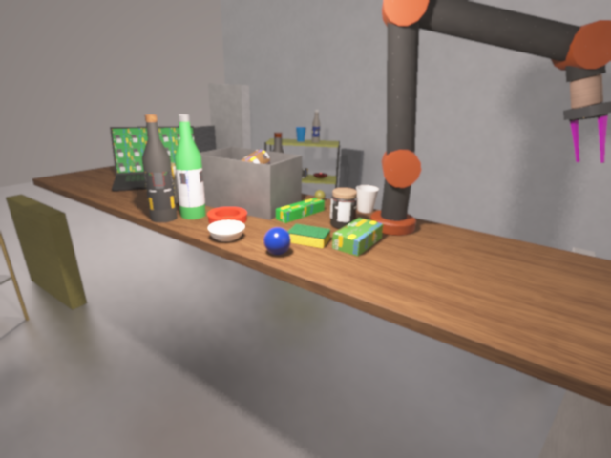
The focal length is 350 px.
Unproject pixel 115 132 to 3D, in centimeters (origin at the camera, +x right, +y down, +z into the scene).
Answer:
(-82.8, -42.1, 151.2)

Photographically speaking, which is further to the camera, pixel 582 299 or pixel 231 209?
pixel 231 209

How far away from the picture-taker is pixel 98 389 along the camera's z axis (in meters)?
1.465

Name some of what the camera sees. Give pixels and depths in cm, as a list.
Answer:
- sponge (309, 236): 89.4 cm
- box (300, 210): 108.2 cm
- bowl (226, 228): 96.5 cm

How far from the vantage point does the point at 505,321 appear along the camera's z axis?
633 mm

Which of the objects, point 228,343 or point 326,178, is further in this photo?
point 326,178

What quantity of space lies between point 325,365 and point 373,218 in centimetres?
91.3

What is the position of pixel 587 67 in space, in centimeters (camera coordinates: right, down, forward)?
(65.5, -37.6, 80.8)

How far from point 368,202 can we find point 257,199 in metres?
0.363

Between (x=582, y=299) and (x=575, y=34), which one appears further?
(x=575, y=34)

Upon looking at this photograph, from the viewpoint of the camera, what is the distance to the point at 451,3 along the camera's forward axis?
79.9 centimetres

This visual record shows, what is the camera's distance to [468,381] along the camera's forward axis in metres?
1.567

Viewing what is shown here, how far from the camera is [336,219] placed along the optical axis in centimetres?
100.8

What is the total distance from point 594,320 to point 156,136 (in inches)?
42.66

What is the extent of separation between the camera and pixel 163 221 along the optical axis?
1027mm

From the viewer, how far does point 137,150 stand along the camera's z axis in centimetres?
153.5

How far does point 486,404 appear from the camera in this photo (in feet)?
4.773

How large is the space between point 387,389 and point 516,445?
1.609 ft
